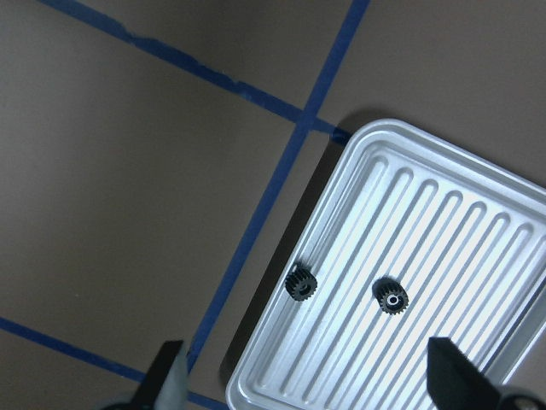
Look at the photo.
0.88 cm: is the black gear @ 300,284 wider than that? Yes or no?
Yes
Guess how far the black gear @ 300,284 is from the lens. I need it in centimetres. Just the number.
27.9
